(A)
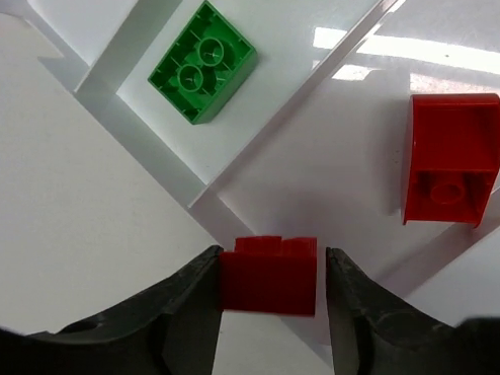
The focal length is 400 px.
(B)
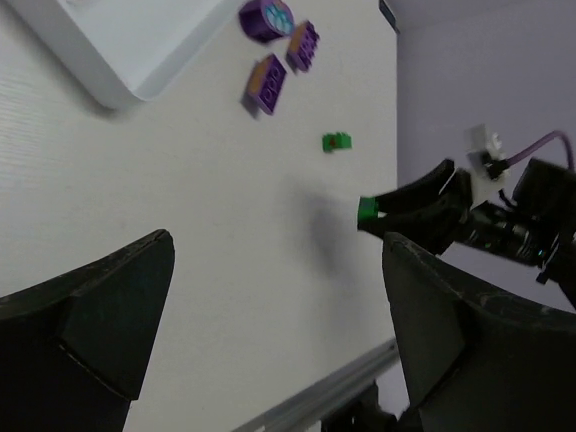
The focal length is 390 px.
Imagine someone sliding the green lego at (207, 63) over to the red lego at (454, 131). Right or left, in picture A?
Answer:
Right.
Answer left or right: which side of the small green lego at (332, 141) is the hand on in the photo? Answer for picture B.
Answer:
Left.
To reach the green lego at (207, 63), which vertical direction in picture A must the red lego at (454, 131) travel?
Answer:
Up.
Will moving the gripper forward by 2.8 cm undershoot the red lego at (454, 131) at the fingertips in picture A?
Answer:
Yep.
